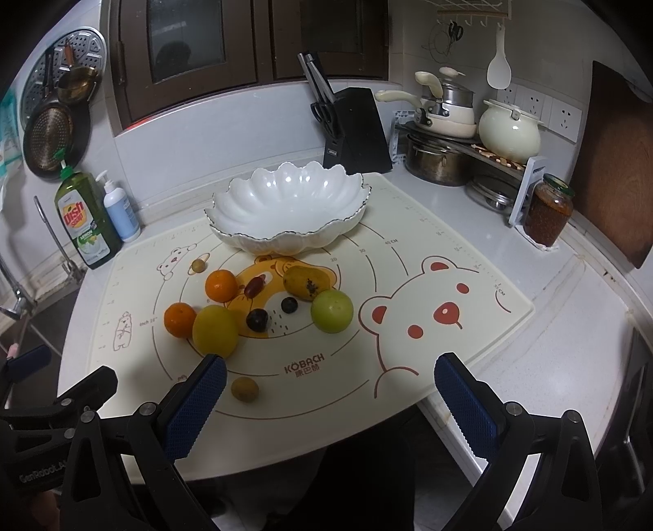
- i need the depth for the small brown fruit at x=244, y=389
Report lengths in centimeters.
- 22.6 centimeters
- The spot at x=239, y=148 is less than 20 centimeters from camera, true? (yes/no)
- no
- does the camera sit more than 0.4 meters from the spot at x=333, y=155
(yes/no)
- yes
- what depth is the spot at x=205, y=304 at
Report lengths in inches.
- 13.0 inches
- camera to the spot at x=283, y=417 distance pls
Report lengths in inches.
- 8.8 inches
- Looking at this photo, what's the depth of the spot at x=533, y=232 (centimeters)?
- 41.2 centimeters
